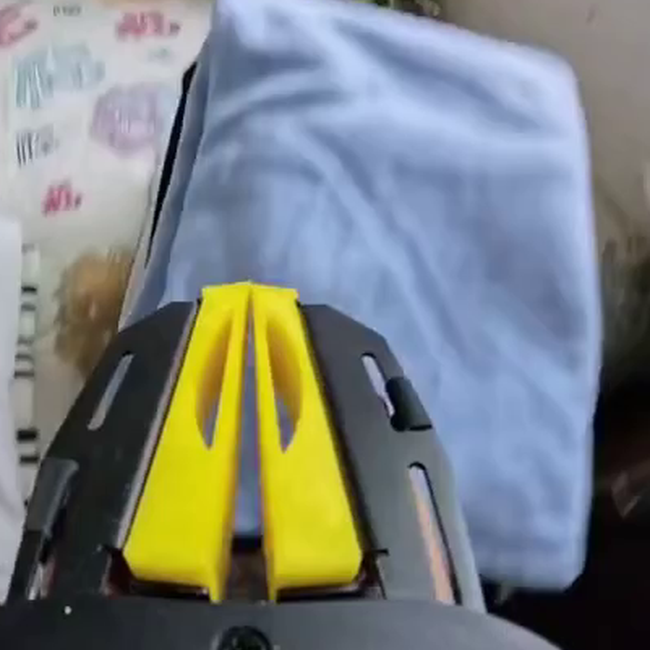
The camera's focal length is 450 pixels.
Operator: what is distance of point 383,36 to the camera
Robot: 290 millimeters
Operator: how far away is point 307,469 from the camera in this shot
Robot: 74 millimeters
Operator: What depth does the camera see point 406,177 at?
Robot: 282 millimeters
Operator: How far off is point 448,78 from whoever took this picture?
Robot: 295 millimeters
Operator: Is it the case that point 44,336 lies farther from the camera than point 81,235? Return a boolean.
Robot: False
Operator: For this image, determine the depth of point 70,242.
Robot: 440 millimeters
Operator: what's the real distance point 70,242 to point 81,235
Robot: 15 millimeters
